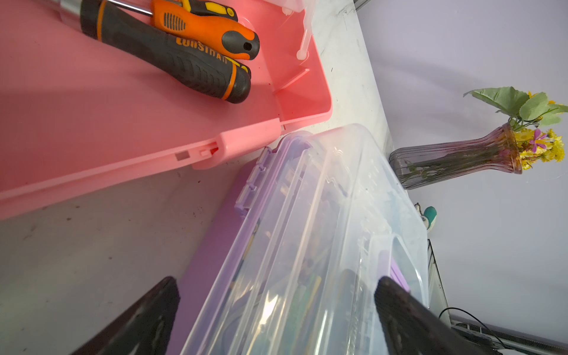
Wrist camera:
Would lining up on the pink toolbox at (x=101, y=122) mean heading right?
No.
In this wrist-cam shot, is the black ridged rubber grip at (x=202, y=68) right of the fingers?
No.
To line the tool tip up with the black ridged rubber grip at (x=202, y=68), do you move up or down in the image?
Up.
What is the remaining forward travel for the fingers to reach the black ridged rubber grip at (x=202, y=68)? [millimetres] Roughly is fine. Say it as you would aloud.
One hundred sixteen millimetres.
